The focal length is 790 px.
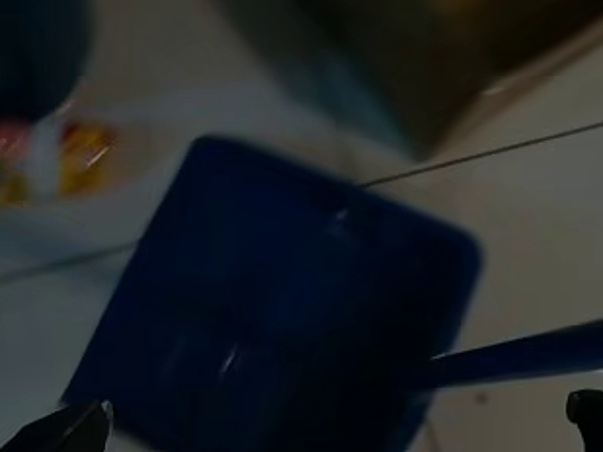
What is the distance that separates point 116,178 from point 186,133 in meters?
0.073

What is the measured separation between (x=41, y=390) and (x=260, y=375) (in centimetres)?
17.8

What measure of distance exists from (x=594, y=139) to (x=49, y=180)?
48.2 centimetres

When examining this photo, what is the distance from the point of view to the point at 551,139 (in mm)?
733

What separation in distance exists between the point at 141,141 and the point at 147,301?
140 millimetres

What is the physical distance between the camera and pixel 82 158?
2.119ft

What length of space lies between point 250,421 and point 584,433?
1.829ft

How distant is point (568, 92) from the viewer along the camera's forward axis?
2.455 feet

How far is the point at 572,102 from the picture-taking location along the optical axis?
746 mm

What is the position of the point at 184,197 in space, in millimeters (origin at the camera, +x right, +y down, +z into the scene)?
(-101, -24, 682)

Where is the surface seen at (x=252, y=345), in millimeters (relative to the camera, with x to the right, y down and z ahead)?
(-41, 100, 656)

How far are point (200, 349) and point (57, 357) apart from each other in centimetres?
11.6

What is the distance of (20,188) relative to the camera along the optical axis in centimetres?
64.6

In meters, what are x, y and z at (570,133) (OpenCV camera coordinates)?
(0.244, -0.083, 0.738)

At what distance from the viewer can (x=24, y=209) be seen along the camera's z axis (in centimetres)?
66.4

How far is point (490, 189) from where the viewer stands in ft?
2.342

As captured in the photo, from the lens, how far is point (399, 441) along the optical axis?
0.648 metres

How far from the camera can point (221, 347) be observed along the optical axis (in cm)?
65.2
